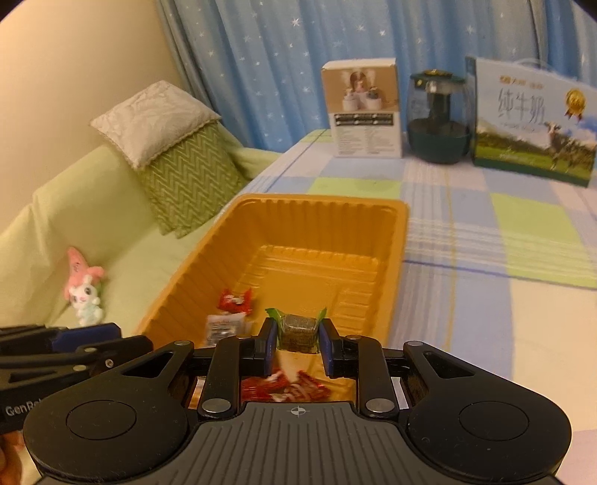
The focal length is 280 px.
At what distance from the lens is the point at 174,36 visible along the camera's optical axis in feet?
3.14

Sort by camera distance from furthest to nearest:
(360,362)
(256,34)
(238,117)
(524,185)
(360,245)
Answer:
(238,117), (256,34), (524,185), (360,245), (360,362)

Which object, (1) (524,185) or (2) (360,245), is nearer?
(2) (360,245)

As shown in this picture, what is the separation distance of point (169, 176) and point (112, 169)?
0.27m

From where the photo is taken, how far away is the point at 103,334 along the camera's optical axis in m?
0.16

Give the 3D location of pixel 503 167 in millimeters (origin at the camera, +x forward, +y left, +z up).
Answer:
(384, -369, 163)

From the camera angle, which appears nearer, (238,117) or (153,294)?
(153,294)

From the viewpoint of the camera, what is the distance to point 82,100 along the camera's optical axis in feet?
2.73

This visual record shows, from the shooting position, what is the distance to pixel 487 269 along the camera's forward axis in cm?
26.2

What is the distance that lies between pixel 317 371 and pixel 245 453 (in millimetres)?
202

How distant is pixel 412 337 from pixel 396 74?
40.5 cm

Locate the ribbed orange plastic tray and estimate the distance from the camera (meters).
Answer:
[395,238], 0.242 meters

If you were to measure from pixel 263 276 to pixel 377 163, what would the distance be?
1.005 ft

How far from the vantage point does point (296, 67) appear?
807 mm

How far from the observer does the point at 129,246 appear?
42.58 inches

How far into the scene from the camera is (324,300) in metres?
0.29

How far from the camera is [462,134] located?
388 millimetres

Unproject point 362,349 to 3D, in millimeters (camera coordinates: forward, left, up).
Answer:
(87, -21, -30)
